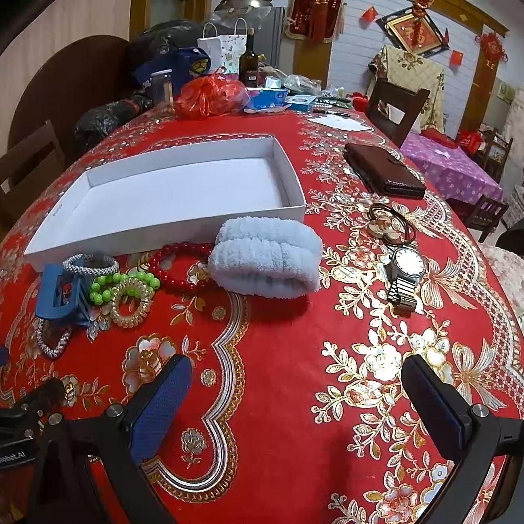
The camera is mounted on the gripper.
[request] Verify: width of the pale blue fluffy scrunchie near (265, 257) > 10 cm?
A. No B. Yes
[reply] A
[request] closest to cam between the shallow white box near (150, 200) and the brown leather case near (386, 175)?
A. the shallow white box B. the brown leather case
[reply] A
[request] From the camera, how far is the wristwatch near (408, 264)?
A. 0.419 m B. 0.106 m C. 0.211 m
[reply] C
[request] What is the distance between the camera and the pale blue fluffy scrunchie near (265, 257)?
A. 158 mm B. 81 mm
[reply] A
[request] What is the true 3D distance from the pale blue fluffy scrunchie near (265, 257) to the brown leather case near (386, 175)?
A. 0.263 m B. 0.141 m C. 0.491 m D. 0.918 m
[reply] A
